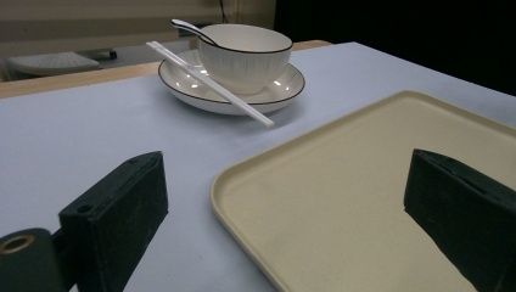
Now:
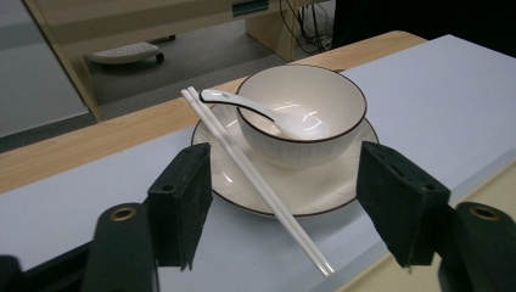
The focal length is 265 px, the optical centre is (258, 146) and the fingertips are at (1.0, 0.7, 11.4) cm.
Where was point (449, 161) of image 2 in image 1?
[352, 99]
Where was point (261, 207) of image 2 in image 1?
[218, 99]
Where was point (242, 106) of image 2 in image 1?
[203, 34]
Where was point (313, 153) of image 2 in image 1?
[256, 65]
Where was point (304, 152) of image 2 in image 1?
[250, 63]
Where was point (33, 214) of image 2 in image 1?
out of view
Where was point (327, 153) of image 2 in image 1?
[266, 69]
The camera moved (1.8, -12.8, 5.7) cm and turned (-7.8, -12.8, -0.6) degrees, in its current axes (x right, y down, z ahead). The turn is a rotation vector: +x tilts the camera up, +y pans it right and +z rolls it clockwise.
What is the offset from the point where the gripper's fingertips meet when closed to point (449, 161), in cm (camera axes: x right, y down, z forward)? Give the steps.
Match in image 1: (352, 99)
Lens distortion: small
Corrected for the turn = (352, 99) rotated by (7.8, 12.8, 0.6) degrees = (432, 54)
Disparity in y = 54 − 161 = -107 px
Pixels from centre = 54 − 146 = -92 px
Depth = (focal length × move down − pixels from centre × move ahead) / disparity = (265 × (-12.8) − (-92) × 5.7) / (-107) = (-3392 − (-524.4)) / (-107) = -2867.6 / (-107) = 26.8 cm
Right of the camera ≈ 19.6 cm
Down from the camera ≈ 1.5 cm
Offset = (right, down, depth) − fingertips = (19.6, 1.5, 26.8) − (1.0, 0.7, 11.4) = (18.6, 0.8, 15.4) cm
Is that point where the fingertips would close? no
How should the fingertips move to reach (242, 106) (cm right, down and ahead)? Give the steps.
Match in image 1: (203, 34)
Lens distortion: small
Corrected for the turn = (203, 34) rotated by (7.8, 12.8, 0.6) degrees = (263, -9)
Disparity in y = -9 − 106 = -115 px
Pixels from centre = -9 − 146 = -155 px
Depth = (focal length × move down − pixels from centre × move ahead) / disparity = (265 × (-12.8) − (-155) × 5.7) / (-115) = (-3392 − (-883.5)) / (-115) = -2508.5 / (-115) = 21.8 cm
Right of the camera = (x − centre x) × depth / focal length = (242 − 258) × 21.8 / 265 = -1.3 cm
Down from the camera = (y − centre y) × depth / focal length = (106 − 146) × 21.8 / 265 = -3.3 cm
Offset = (right, down, depth) − fingertips = (-1.3, -3.3, 21.8) − (1.0, 0.7, 11.4) = (-2.3, -4.0, 10.4) cm
Is that point where the fingertips would close? no
